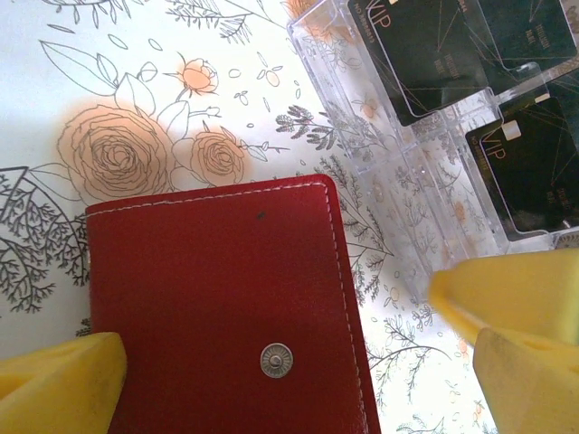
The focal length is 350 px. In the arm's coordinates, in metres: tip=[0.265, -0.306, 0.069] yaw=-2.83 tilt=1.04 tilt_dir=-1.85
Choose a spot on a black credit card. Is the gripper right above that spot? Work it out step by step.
Black credit card: pixel (422, 53)
Spot straight below the gripper: (299, 346)
Offset right in the image ≈ 0.100 m
Offset up in the image ≈ 0.162 m
Image right, in the arm's axes = (cos(yaw), sin(yaw)) = (cos(-2.83), sin(-2.83)) = (-0.952, -0.307)
Image up, in the arm's axes = (-sin(yaw), cos(yaw)) = (0.307, -0.952)
Move = offset right × image right + offset up × image up = 0.100 × (-0.952, -0.307) + 0.162 × (0.307, -0.952) = (-0.045, -0.185) m
Target = tip + move = (0.265, -0.306) + (-0.045, -0.185) = (0.220, -0.491) m
Length of the move = √((-0.045)² + (-0.185)²) = 0.190 m
Lined up (within 0.02 m)? 0.190 ≥ 0.02, so no
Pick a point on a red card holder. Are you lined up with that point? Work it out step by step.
Red card holder: pixel (223, 287)
Spot straight below the gripper: (299, 346)
Offset right in the image ≈ -0.016 m
Offset up in the image ≈ 0.016 m
Image right, in the arm's axes = (cos(yaw), sin(yaw)) = (cos(-2.83), sin(-2.83)) = (-0.952, -0.307)
Image up, in the arm's axes = (-sin(yaw), cos(yaw)) = (0.307, -0.952)
Move = offset right × image right + offset up × image up = -0.016 × (-0.952, -0.307) + 0.016 × (0.307, -0.952) = (0.020, -0.010) m
Target = tip + move = (0.265, -0.306) + (0.020, -0.010) = (0.285, -0.316) m
Length of the move = √(0.020² + (-0.010)²) = 0.022 m
Lined up (within 0.02 m)? 0.022 ≥ 0.02, so no
